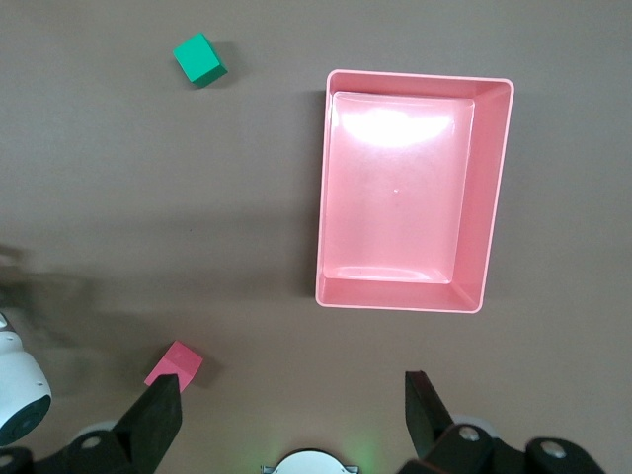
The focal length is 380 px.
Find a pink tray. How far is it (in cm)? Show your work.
Pixel: (413, 155)
Opposite edges: (322, 187), (496, 197)
Apparent span = √((496 - 322)² + (197 - 187)²) = 174 px
Physical span ≈ 25.4 cm
Distance from the camera = focal length × physical span / apparent span = 380 × 25.4 / 174 = 55.5 cm
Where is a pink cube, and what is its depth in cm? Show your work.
Pixel: (181, 360)
Opposite edges: (160, 360), (189, 382)
Apparent span = √((189 - 160)² + (382 - 360)²) = 36 px
Physical span ≈ 5.6 cm
Distance from the camera = focal length × physical span / apparent span = 380 × 5.6 / 36 = 59.1 cm
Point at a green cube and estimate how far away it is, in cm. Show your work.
Pixel: (202, 66)
Opposite edges: (183, 71), (214, 51)
Apparent span = √((214 - 183)² + (71 - 51)²) = 37 px
Physical span ≈ 5.1 cm
Distance from the camera = focal length × physical span / apparent span = 380 × 5.1 / 37 = 52.4 cm
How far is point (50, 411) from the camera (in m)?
0.700
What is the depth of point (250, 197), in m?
0.618
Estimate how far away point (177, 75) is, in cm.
57.9
